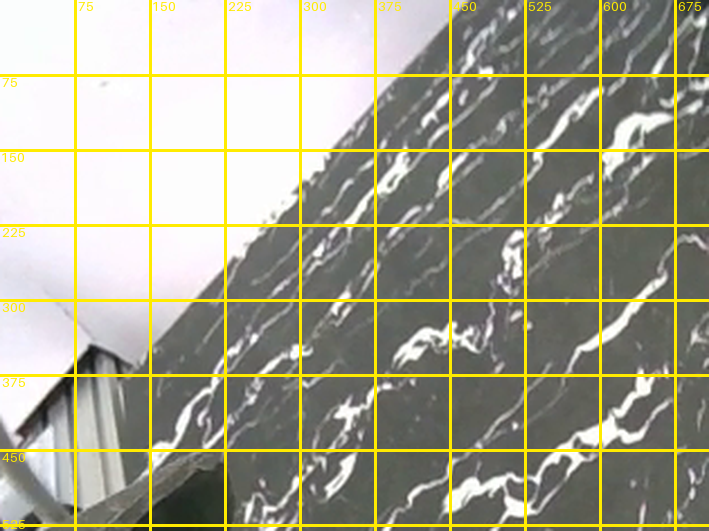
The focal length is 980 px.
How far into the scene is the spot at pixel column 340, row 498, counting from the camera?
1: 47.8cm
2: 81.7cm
1
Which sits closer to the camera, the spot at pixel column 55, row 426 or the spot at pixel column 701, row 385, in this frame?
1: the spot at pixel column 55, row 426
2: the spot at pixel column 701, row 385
2
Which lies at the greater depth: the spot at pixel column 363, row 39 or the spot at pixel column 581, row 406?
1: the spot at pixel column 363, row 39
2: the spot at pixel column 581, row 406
1
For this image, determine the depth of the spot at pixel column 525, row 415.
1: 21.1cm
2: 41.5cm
2
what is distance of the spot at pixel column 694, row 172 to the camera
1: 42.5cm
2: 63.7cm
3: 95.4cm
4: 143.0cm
1
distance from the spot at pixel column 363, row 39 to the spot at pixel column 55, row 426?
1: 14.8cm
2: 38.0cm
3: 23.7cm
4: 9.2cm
2
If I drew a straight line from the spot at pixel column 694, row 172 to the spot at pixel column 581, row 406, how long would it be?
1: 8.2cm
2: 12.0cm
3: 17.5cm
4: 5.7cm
2
